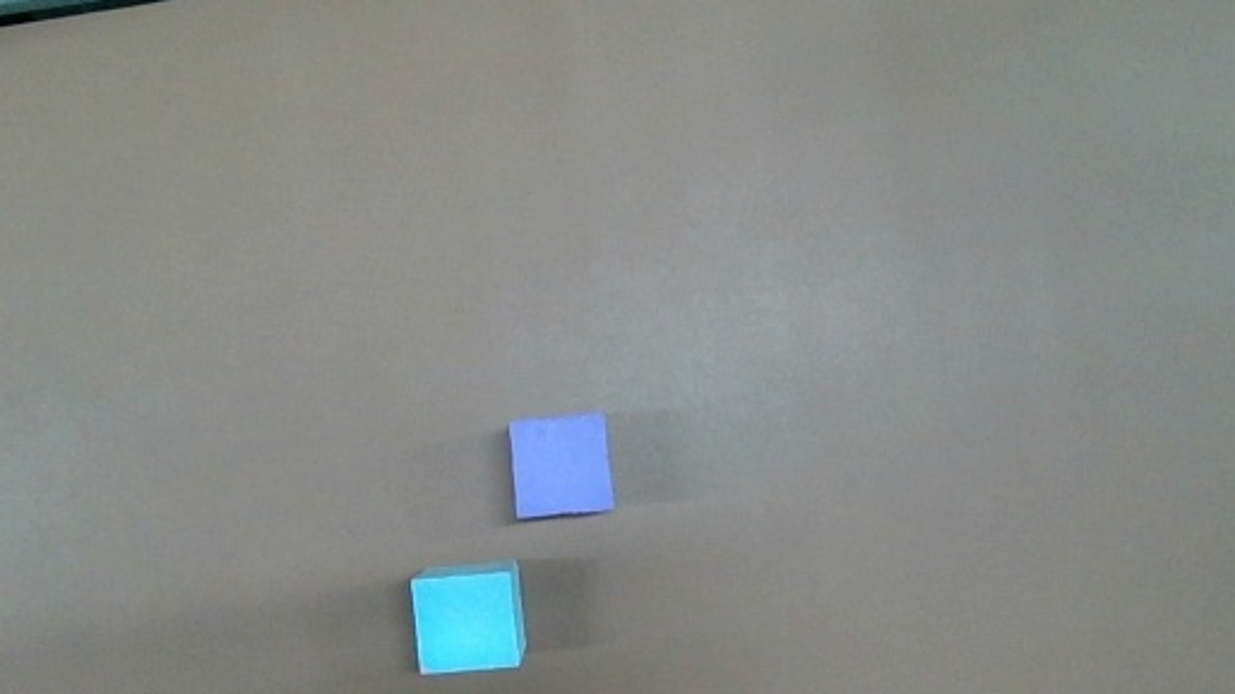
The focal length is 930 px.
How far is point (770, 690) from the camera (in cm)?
62.0
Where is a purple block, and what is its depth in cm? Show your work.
Pixel: (561, 464)
Edge pixels: (556, 415), (565, 513)
Span in the image = √((565 - 556)² + (513 - 415)²) = 98 px
Actual span ≈ 6.0 cm
Distance from the camera = focal length × actual span / span in the image = 930 × 6.0 / 98 = 56.9 cm
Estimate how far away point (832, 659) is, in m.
0.620
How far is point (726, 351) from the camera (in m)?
0.621
